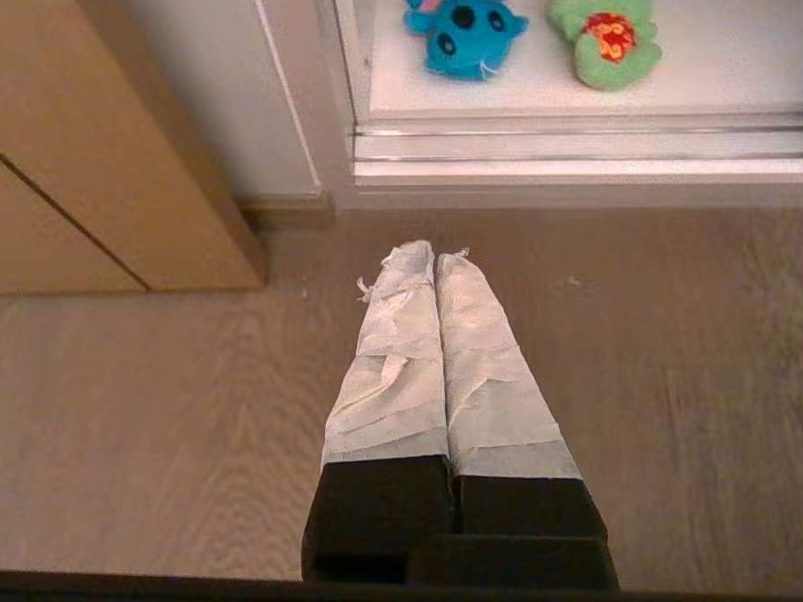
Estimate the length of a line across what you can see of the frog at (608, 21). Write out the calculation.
Real size ≈ 10.9 cm
Opposite edges: (569, 41), (650, 0)
Size in pixels = √((650 - 569)² + (41 - 0)²) = 91 px
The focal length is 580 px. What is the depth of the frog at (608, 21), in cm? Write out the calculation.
Distance = focal length × real size / size in pixels = 580 × 10.9 / 91 = 69.5 cm
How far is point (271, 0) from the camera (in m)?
0.481
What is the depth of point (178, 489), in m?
0.664
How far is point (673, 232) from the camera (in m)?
0.743
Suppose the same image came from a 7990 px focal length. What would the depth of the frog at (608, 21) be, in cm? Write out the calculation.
Distance = focal length × real size / size in pixels = 7990 × 10.9 / 91 = 957.0 cm
